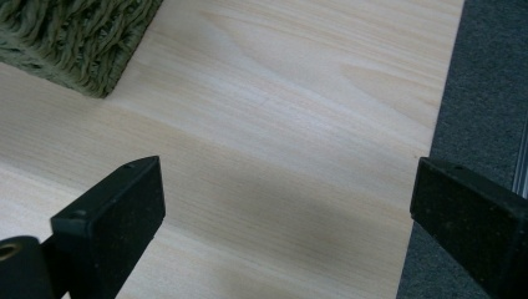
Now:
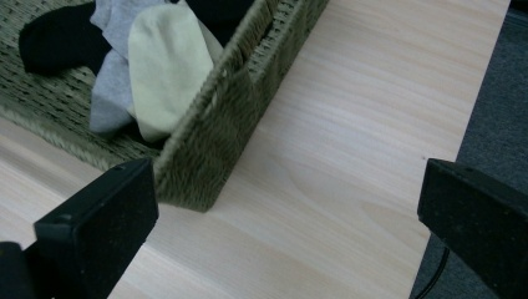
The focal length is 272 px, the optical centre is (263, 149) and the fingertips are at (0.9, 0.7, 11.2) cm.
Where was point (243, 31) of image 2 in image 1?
out of view
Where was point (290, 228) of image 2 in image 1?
[239, 112]
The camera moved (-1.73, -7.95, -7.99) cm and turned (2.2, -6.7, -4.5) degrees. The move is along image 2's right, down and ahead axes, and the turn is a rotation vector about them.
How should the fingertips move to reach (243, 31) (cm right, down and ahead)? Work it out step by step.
Match in image 1: out of view, so can't triangulate
Depth by eye ≈ 14.0 cm
Right of the camera = (x − centre x) × depth / focal length = (243 − 263) × 14.0 / 272 = -1.0 cm
Down from the camera = (y − centre y) × depth / focal length = (31 − 149) × 14.0 / 272 = -6.1 cm
From the fingertips = (right, down, depth) − fingertips = (-1.0, -6.1, 14.0) − (0.9, 0.7, 11.2) = (-1.9, -6.8, 2.8) cm
Would the fingertips close on that exact spot? no
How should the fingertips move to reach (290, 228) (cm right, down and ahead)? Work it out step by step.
Match in image 1: (239, 112)
Lens distortion: small
Corrected for the turn = (239, 112) rotated by (-2.2, 6.7, 4.5) degrees = (273, 122)
Shift in y = 122 − 228 = -106 px
Pixels from centre = 122 − 149 = -27 px
Depth = (focal length × move down − pixels from centre × move ahead) / shift = (272 × (-7.95) − (-27) × (-7.99)) / (-106) = (-2162.4 − 215.73) / (-106) = -2378.13 / (-106) = 22.4 cm
Right of the camera = (x − centre x) × depth / focal length = (290 − 263) × 22.4 / 272 = 2.2 cm
Down from the camera = (y − centre y) × depth / focal length = (228 − 149) × 22.4 / 272 = 6.5 cm
From the fingertips = (right, down, depth) − fingertips = (2.2, 6.5, 22.4) − (0.9, 0.7, 11.2) = (1.3, 5.8, 11.2) cm
Would the fingertips close on that exact spot? no
